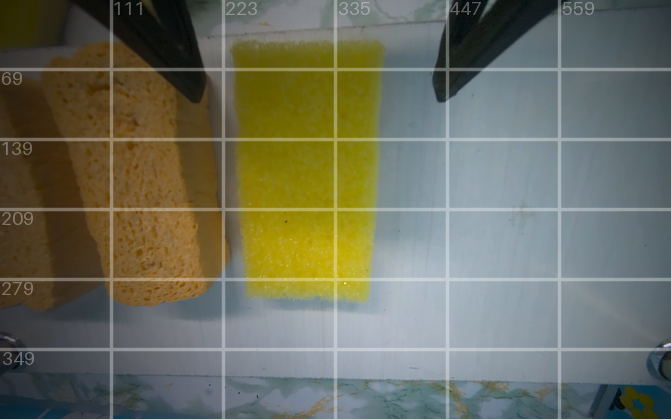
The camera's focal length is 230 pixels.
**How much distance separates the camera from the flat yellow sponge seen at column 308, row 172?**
about 11.2 cm

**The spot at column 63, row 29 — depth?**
about 18.1 cm

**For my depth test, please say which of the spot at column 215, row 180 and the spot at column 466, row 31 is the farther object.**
the spot at column 215, row 180

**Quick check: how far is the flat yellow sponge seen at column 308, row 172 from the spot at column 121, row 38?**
about 7.2 cm

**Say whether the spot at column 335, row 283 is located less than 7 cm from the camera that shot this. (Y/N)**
N

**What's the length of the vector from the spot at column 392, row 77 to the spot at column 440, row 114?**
about 3.1 cm

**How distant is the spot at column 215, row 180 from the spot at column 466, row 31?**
about 12.5 cm

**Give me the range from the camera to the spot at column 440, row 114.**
about 12.1 cm

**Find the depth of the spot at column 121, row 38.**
about 6.4 cm

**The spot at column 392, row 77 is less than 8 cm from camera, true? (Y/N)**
N

